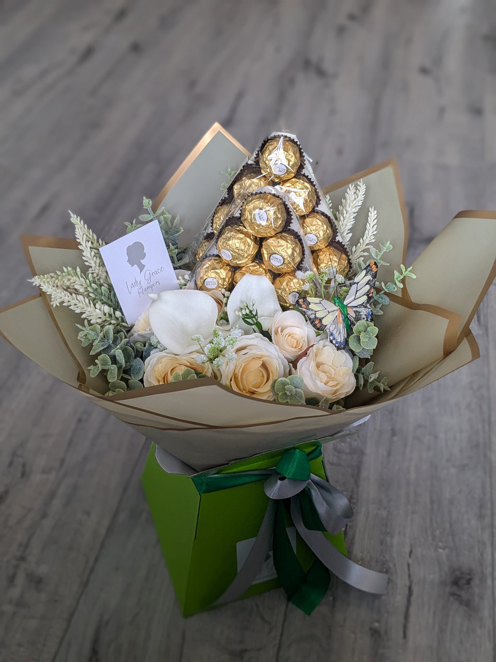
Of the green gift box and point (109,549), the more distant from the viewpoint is point (109,549).
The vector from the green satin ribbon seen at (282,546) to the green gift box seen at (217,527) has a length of 7 centimetres.
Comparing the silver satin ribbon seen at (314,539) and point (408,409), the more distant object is point (408,409).
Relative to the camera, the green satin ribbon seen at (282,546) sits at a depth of 81 centimetres.
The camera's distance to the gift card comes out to 72 centimetres.
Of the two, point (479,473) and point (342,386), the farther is point (479,473).
